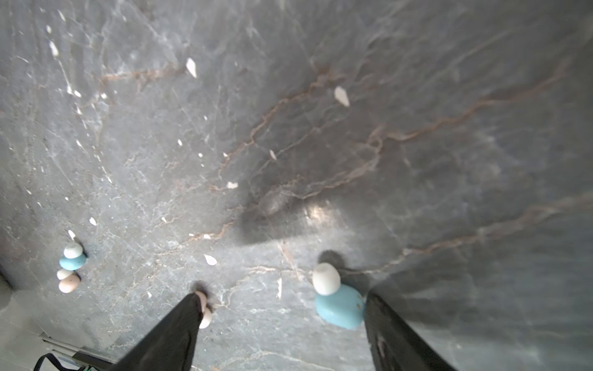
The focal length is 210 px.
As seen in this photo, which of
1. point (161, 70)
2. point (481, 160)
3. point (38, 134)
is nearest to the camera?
point (481, 160)

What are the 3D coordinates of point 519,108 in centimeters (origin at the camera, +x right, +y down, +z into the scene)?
(6.1, -1.9, 5.3)

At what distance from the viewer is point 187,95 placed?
88mm

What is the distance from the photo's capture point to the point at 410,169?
0.07 m

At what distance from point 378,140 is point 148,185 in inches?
4.80

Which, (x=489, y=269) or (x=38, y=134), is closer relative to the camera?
(x=489, y=269)

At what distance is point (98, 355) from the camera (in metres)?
0.36

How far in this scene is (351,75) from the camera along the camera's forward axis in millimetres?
64

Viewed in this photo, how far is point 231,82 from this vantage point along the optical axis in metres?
0.08

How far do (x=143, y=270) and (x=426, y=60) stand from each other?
20.9 centimetres

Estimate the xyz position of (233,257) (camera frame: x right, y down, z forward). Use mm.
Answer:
(-28, 38, 118)

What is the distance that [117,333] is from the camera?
0.848ft

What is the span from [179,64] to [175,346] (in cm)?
9.8

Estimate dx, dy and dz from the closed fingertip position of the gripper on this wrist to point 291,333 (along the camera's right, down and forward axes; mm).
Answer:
(6, 33, 32)

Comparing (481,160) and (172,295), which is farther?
(172,295)

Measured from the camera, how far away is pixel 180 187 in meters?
0.11

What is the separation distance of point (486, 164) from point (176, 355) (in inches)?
4.57

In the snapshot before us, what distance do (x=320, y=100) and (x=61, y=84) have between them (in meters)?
0.14

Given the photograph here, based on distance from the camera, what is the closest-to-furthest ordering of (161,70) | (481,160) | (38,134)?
(481,160)
(161,70)
(38,134)

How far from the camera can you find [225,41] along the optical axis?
0.07 metres

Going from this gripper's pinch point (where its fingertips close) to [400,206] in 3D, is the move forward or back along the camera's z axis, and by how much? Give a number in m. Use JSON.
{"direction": "back", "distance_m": 0.021}

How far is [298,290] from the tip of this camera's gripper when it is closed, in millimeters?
18

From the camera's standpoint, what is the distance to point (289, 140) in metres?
0.08

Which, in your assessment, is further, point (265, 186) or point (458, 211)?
point (265, 186)

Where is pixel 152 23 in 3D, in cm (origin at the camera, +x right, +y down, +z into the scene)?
(-5.1, -5.9, 8.0)

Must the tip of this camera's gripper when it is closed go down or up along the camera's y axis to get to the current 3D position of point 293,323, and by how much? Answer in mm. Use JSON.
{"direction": "down", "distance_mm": 25}

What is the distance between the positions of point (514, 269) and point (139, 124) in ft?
0.53
